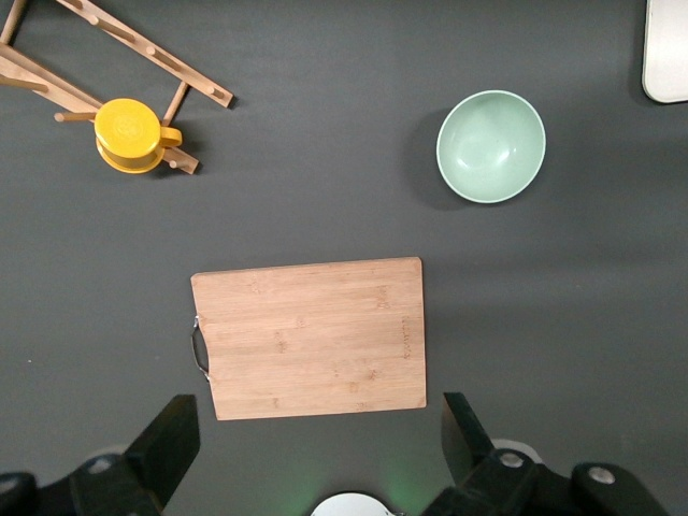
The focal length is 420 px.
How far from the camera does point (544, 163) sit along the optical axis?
0.56 m

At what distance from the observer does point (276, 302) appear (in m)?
0.60

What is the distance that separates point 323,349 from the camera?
619 millimetres

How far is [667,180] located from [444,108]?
1.067 ft

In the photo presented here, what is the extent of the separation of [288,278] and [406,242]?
17.5 centimetres

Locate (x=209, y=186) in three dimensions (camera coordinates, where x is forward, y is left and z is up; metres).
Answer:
(0.574, 0.191, 0.105)

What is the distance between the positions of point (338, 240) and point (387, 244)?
70 millimetres

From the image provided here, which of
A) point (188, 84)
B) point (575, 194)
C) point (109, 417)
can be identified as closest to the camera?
point (188, 84)

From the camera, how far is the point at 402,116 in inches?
21.68

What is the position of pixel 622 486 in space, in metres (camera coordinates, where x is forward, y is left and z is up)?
(0.092, -0.062, -0.050)

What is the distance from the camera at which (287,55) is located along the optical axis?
53.4 centimetres

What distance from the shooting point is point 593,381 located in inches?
25.22

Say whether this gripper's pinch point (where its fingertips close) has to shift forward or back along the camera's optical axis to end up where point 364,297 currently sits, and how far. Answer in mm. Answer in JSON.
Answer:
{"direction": "forward", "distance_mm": 434}

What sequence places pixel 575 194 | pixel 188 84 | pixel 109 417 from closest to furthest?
pixel 188 84 → pixel 575 194 → pixel 109 417

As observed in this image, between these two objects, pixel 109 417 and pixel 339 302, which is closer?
pixel 339 302

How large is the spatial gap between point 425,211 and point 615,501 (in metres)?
0.51

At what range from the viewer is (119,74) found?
1.769 feet

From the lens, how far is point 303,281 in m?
0.59

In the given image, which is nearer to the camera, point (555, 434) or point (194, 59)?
point (194, 59)

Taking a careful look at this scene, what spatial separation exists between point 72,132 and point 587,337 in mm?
791

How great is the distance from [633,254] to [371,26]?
18.98 inches

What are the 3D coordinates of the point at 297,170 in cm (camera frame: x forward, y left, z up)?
(56.9, 6.8, 12.6)

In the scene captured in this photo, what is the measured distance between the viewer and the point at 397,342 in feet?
2.02

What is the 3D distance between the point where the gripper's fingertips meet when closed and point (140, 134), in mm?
424

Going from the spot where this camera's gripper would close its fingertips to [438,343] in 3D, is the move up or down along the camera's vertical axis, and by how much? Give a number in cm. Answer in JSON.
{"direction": "down", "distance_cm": 6.0}

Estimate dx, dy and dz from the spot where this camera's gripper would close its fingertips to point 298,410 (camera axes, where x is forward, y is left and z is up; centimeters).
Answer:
(48.1, 6.6, -16.7)
